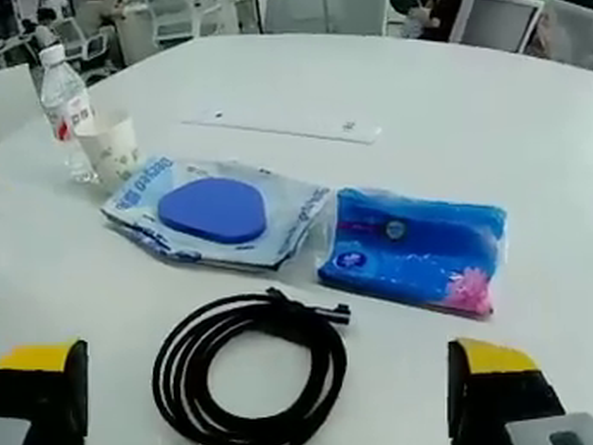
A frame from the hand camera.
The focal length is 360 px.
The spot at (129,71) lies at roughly 86.9 cm from the camera.
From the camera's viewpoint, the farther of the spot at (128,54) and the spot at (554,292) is the spot at (128,54).
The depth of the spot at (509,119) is 47.8 cm.
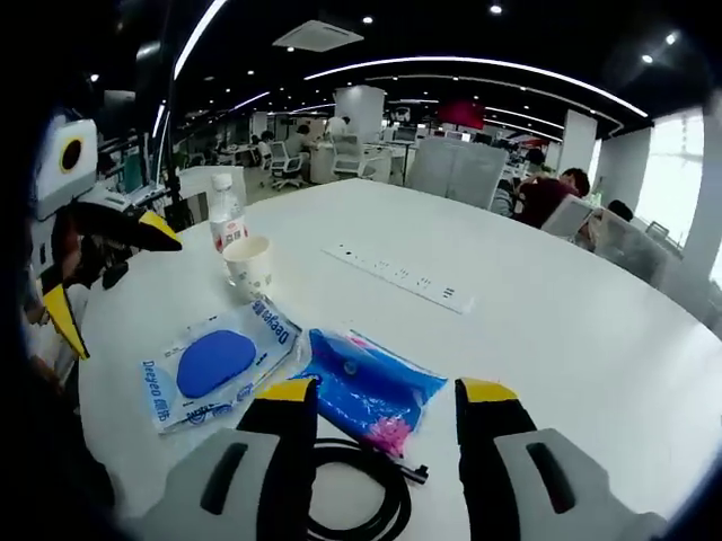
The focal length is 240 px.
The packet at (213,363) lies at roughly 21.2 cm from the camera.
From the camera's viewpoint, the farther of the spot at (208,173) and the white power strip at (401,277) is the spot at (208,173).
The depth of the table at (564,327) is 31.6 cm.
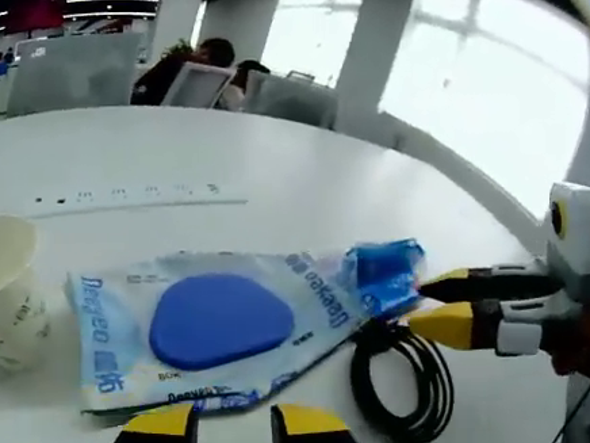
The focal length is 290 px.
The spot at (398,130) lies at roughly 246.4 cm from the camera.
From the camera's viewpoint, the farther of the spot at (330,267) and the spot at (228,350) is the spot at (330,267).
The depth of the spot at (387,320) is 25.8 cm.
